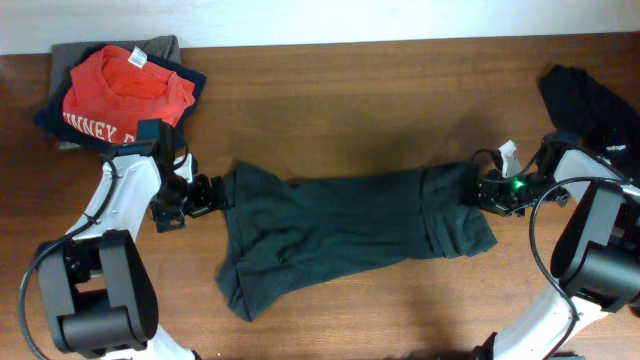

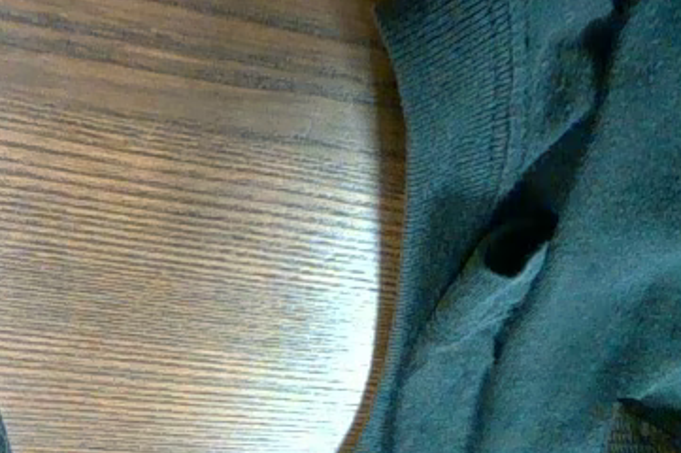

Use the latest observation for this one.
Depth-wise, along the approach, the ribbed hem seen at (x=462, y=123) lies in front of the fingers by 4 cm.
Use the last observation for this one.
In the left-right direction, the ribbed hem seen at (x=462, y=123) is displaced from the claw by 3 cm right.
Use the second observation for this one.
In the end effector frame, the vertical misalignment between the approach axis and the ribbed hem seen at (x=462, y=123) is 4 cm up.
